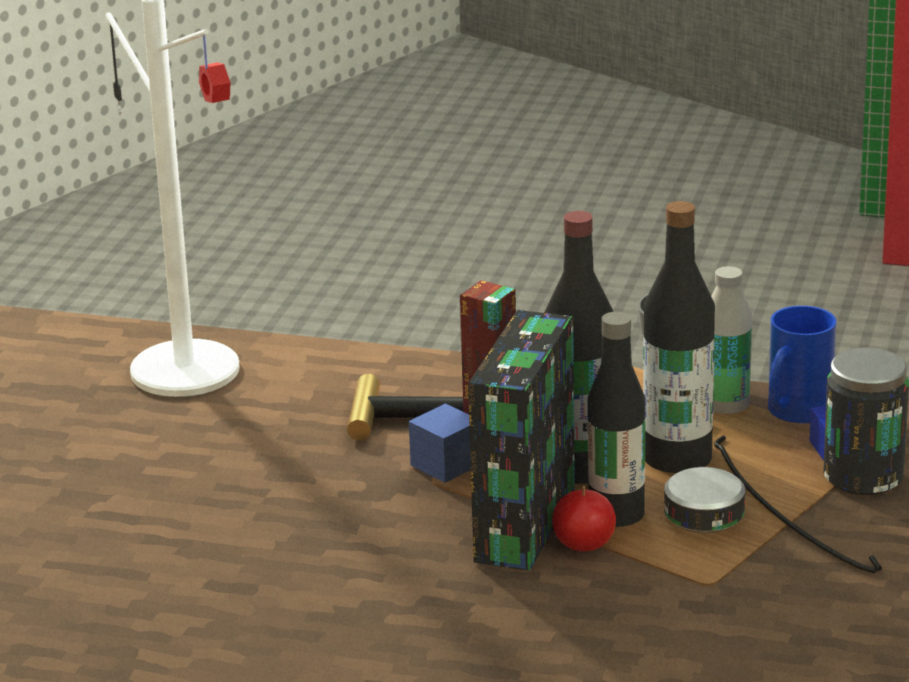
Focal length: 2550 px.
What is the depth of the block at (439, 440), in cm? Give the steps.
Physical size ≈ 8.3 cm
Edge pixels: (438, 407), (441, 481)
Size in the image = √((441 - 438)² + (481 - 407)²) = 74 px
Depth = focal length × physical size / size in the image = 2550 × 8.3 / 74 = 286.0 cm
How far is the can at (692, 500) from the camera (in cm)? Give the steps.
Physical size ≈ 8.4 cm
Edge pixels: (664, 500), (745, 500)
Size in the image = 745 - 664 = 81 px
Depth = focal length × physical size / size in the image = 2550 × 8.4 / 81 = 264.4 cm
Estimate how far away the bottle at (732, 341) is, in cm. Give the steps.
Physical size ≈ 17.2 cm
Edge pixels: (731, 266), (733, 413)
Size in the image = √((733 - 731)² + (413 - 266)²) = 147 px
Depth = focal length × physical size / size in the image = 2550 × 17.2 / 147 = 298.4 cm
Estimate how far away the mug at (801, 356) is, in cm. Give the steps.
Physical size ≈ 13.3 cm
Edge pixels: (800, 422), (803, 306)
Size in the image = √((803 - 800)² + (422 - 306)²) = 116 px
Depth = focal length × physical size / size in the image = 2550 × 13.3 / 116 = 292.4 cm
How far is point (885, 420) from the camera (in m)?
2.69
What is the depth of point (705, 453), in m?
2.79
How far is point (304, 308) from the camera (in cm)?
523.2
